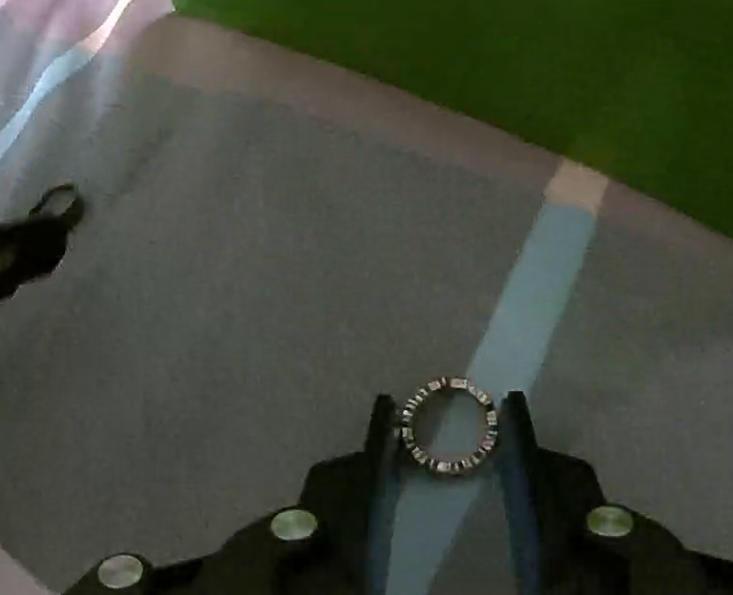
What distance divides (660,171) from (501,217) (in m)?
0.046

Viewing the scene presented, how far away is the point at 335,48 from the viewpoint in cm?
18.0

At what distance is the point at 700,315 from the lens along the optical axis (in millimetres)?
134

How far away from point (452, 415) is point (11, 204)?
0.543ft

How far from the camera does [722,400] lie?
0.405 ft

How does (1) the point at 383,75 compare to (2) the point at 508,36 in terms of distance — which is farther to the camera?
(1) the point at 383,75

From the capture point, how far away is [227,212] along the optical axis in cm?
16.6

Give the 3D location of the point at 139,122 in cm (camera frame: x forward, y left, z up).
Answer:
(18.9, 8.1, 5.9)

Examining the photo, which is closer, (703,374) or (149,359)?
(703,374)

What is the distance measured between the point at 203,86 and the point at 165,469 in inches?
5.07

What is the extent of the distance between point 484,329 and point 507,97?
0.066 meters

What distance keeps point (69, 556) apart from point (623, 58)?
0.182 metres

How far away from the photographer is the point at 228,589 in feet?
0.218

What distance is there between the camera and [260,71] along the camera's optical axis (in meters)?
0.192

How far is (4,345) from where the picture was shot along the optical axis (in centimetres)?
15.5

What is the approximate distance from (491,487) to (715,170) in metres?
0.096

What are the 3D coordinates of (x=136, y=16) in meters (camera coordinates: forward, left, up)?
(0.220, 0.104, 0.118)

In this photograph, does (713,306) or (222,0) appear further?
(222,0)

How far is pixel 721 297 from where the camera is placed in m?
0.136

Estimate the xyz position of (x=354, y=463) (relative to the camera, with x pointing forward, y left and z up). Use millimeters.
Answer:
(96, 2, -28)

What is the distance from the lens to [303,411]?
0.137m
